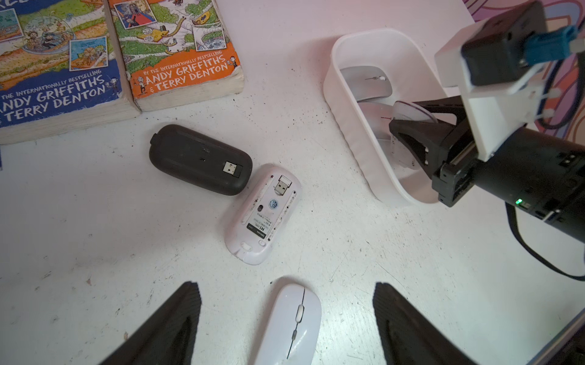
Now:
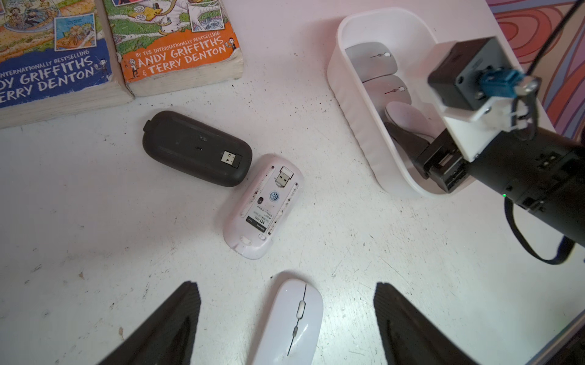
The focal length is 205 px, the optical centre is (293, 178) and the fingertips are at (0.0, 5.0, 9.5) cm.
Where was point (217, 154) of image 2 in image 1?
[219, 164]
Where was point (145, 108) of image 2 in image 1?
[151, 121]
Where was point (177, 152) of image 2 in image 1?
[182, 163]
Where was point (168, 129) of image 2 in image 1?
[174, 142]
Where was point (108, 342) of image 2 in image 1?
[113, 346]
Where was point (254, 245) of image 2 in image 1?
[254, 251]
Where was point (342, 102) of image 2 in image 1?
[337, 114]
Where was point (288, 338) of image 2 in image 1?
[287, 342]
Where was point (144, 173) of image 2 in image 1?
[150, 183]
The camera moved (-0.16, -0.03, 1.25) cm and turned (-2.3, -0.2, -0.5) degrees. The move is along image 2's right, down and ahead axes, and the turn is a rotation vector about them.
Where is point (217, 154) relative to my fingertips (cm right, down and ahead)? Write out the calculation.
Same point in image 1: (219, 164)
Lens distortion: small
Without the rotation = (219, 164) rotated by (2.3, 0.2, 0.5) degrees = (220, 155)
Shift in x = 220 - 217 = 3 px, too small to triangulate
Estimated depth ~ 22.4 cm
Right of the camera = (x - centre x) * depth / focal length = (217 - 293) * 22.4 / 205 = -8.3 cm
Down from the camera = (y - centre y) * depth / focal length = (154 - 178) * 22.4 / 205 = -2.6 cm
Offset = (right, down, depth) - fingertips = (-8.3, -2.6, 22.4) - (0.0, 5.0, 9.5) = (-8.3, -7.6, 12.9) cm
Would the fingertips close on that exact spot? no
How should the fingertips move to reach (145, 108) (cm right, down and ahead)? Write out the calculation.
Same point in image 1: (151, 121)
Lens distortion: small
Without the rotation = (151, 121) rotated by (2.3, 0.2, 0.5) degrees = (151, 111)
Shift in x = 151 - 145 = 6 px, too small to triangulate
Estimated depth ~ 24.1 cm
Right of the camera ~ -17.4 cm
Down from the camera ~ -7.8 cm
Offset = (right, down, depth) - fingertips = (-17.4, -7.8, 24.1) - (0.0, 5.0, 9.5) = (-17.4, -12.8, 14.6) cm
Would the fingertips close on that exact spot? no
